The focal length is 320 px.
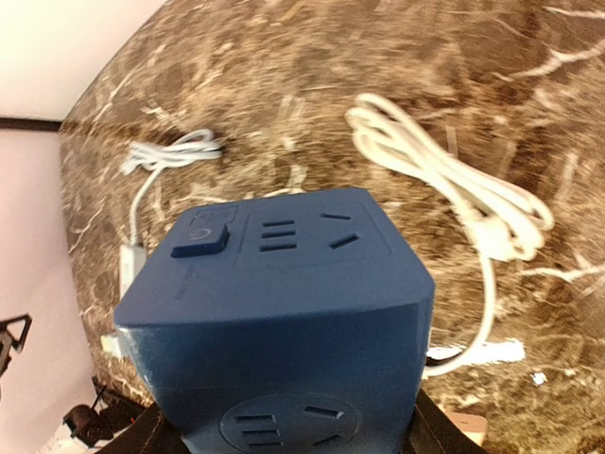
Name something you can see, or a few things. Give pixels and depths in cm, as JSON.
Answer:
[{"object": "dark blue socket cube", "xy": [284, 303], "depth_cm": 5.1}]

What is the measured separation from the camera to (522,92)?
195 mm

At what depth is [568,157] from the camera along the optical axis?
0.594 ft

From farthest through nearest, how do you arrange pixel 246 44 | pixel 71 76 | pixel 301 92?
pixel 71 76 → pixel 246 44 → pixel 301 92

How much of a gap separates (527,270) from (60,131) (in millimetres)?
1006

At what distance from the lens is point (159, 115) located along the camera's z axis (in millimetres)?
432

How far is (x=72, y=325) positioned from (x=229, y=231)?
2.920 feet

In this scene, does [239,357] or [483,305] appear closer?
[239,357]

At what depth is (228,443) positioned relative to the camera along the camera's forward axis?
6.4 cm

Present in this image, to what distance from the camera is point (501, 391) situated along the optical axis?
217 mm

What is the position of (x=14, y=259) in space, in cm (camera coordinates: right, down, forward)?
(-70.4, 8.1, 60.5)

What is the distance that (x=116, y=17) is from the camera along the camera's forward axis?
0.443 meters

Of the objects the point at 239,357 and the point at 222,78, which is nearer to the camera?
the point at 239,357

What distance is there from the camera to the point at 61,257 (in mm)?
716

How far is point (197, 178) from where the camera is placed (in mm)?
392

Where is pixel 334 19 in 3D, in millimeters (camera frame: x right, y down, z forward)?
(40, -206, 275)

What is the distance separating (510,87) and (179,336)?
27.5cm

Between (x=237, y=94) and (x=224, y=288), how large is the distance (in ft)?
1.108
